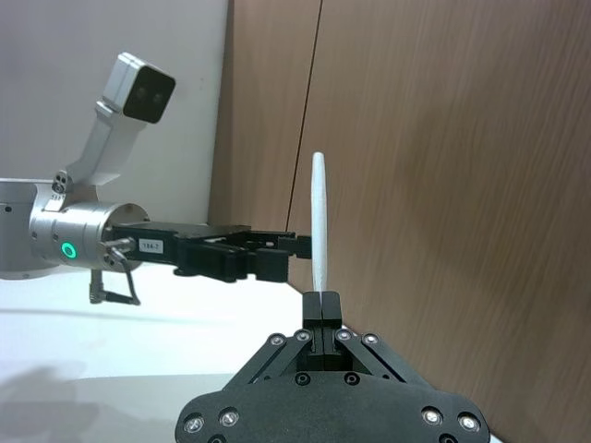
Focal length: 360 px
1. The point at (110, 61) and the point at (352, 71): which one is nearer to the camera? Return JSON.
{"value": "point at (352, 71)"}
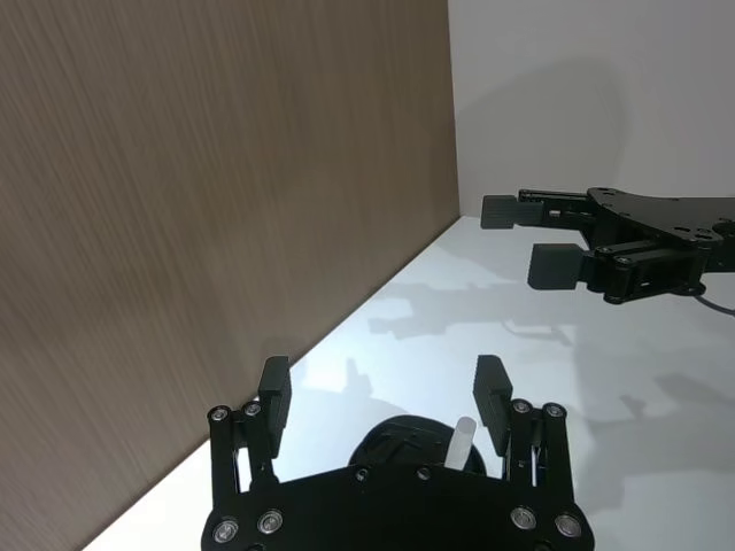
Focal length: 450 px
2. The point at (337, 520) and the lid near (397, 447): which one is nearer to the camera? Return JSON.
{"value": "point at (337, 520)"}
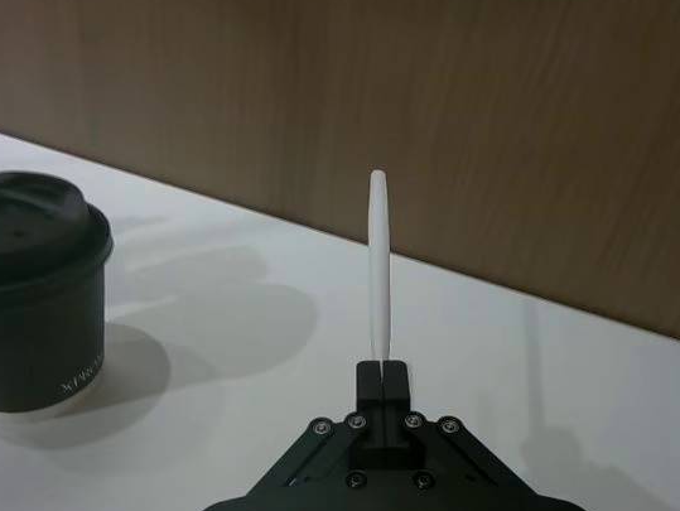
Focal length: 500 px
3. The point at (169, 271) and the point at (223, 99): which one is nearer to the camera? Return JSON.
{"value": "point at (169, 271)"}
